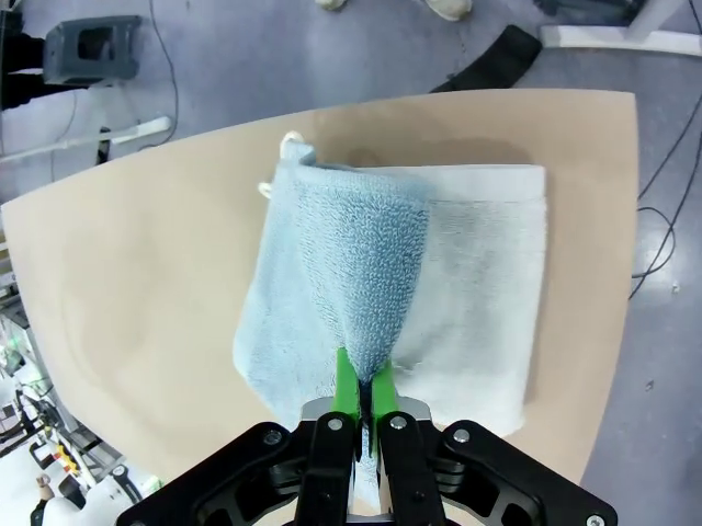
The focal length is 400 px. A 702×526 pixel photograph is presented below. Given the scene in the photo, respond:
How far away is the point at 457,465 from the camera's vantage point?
0.091 metres

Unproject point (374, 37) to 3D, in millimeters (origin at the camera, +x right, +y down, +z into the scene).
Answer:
(65, -695, 1038)

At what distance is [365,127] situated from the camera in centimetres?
25.9

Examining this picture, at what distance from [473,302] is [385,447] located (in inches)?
6.45

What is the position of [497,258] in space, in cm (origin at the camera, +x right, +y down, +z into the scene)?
(8.6, -0.8, 22.5)

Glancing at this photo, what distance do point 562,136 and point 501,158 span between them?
41 millimetres

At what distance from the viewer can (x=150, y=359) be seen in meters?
0.493

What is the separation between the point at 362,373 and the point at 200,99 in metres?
1.591

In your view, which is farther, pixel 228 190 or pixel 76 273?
pixel 76 273

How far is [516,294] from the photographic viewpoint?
0.729ft

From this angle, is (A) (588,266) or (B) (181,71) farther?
(B) (181,71)

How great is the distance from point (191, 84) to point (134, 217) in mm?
1285

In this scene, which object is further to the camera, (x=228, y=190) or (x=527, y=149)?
(x=228, y=190)

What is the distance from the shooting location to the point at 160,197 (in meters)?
0.376

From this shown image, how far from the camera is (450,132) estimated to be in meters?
0.235

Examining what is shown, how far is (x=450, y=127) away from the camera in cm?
23.5

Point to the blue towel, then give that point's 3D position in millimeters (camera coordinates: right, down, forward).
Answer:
[341,297], at (-4, 8, 131)

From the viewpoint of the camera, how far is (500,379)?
0.787ft
